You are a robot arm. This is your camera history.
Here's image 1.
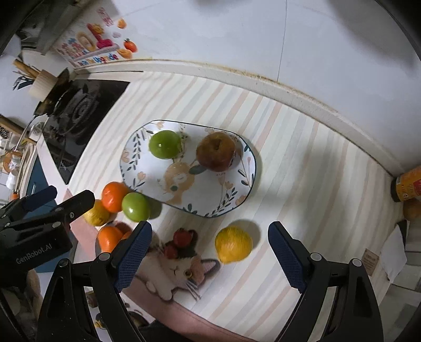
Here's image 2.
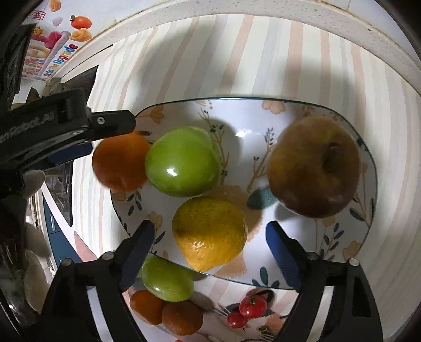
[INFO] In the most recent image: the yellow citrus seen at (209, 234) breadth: 2.0 inches
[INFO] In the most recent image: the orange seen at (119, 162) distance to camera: 4.9 inches
